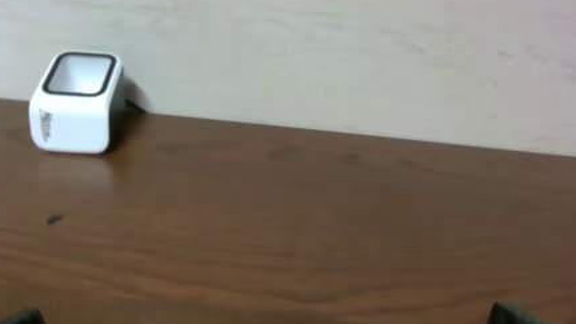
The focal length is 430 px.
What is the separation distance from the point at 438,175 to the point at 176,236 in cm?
33.1

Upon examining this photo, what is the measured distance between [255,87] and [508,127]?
1.150 ft

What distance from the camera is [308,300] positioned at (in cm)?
32.8

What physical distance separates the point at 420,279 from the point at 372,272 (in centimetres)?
4.0

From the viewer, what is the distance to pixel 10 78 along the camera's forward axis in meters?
0.587

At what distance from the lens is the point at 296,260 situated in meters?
0.368

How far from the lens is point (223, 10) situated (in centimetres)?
54.6

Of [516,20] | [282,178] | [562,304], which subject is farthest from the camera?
[516,20]

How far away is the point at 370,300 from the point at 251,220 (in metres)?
0.134

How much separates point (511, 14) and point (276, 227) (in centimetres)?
39.3

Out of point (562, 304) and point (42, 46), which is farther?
point (42, 46)

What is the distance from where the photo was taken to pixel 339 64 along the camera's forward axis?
0.577 metres

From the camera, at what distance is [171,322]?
0.292 meters

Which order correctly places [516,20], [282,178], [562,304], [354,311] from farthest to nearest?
1. [516,20]
2. [282,178]
3. [562,304]
4. [354,311]

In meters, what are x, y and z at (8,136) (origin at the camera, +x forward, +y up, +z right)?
(0.501, 0.031, -0.338)

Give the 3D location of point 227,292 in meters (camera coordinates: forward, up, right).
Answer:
(0.324, -0.100, -0.047)

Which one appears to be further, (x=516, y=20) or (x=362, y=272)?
(x=516, y=20)

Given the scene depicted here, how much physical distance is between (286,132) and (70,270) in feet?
1.143

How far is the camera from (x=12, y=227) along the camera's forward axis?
358 millimetres

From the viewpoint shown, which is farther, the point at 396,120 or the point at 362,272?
the point at 396,120

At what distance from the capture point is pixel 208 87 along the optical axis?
592mm

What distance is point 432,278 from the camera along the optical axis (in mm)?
369

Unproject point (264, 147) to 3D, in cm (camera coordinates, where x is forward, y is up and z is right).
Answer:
(55.6, 1.8, -3.1)
